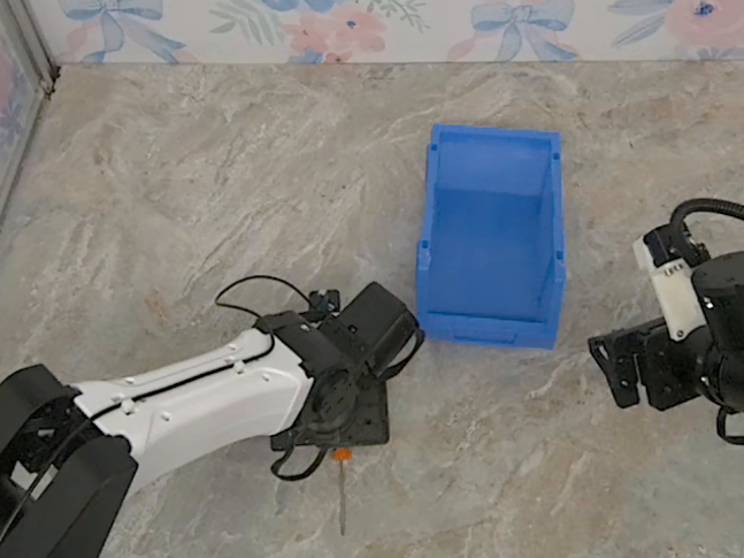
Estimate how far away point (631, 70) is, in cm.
122.5
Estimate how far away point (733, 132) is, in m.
1.152
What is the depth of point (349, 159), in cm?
112.6
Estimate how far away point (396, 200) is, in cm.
108.5
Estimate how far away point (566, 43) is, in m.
1.230
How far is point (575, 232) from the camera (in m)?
1.055
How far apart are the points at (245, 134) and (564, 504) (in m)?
0.608
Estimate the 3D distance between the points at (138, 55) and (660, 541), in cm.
92.0
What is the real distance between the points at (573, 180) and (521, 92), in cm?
16.2
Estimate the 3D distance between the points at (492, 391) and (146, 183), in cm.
51.1
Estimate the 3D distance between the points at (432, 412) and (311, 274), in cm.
22.1
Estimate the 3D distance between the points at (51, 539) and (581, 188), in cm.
79.4
